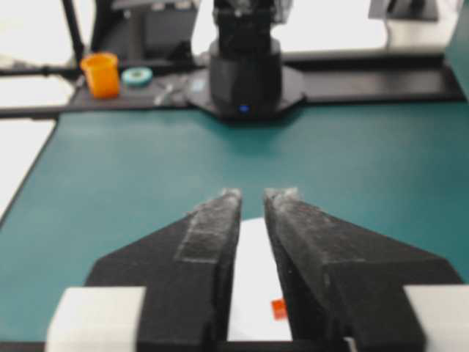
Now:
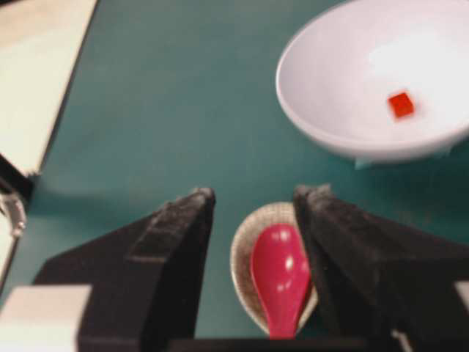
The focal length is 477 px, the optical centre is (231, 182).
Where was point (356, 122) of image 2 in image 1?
[243, 313]
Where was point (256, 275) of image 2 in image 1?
out of view
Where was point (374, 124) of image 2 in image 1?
[256, 316]
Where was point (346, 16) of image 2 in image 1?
[248, 227]
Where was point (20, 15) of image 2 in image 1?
out of view
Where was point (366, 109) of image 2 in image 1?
[252, 302]
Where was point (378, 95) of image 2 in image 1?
[263, 292]
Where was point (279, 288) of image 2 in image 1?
out of view
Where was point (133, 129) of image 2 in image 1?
[54, 275]
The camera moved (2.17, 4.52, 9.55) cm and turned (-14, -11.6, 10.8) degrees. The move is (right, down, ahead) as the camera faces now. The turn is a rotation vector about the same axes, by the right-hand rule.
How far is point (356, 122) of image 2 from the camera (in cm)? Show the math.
Same point in image 1: (243, 313)
Lens distortion: small
Corrected for the turn = (243, 313) rotated by (14, 11.6, -10.8) degrees = (353, 182)
Disparity in y = 182 - 122 = 60 px
Pixels from centre = 182 - 182 = 0 px
Depth = (focal length * move down - pixels from centre * move ahead) / disparity = (477 * 4.52 - 0 * 9.55) / 60 = (2156.04 - 0) / 60 = 2156.04 / 60 = 35.9 cm
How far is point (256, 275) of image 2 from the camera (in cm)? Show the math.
Same point in image 1: out of view, so can't triangulate
Depth ~ 30.0 cm
